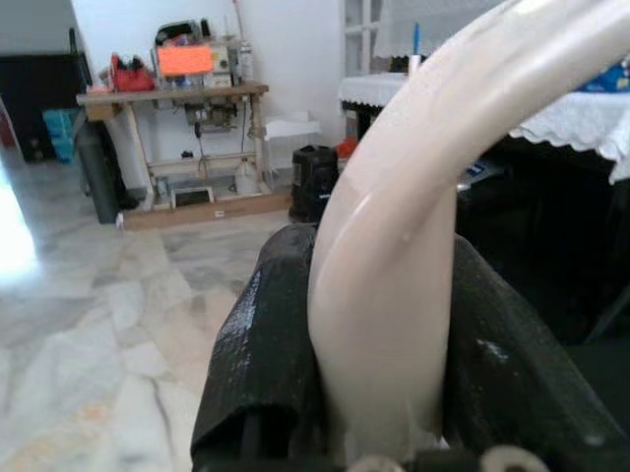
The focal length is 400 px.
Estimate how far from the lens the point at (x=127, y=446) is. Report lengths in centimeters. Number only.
94.5
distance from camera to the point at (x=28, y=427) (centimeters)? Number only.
100.7
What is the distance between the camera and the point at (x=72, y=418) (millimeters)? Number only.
1024
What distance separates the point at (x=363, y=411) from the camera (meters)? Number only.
0.061
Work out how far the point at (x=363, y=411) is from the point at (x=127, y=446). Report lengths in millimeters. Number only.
1108
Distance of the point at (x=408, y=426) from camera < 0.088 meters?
Yep.
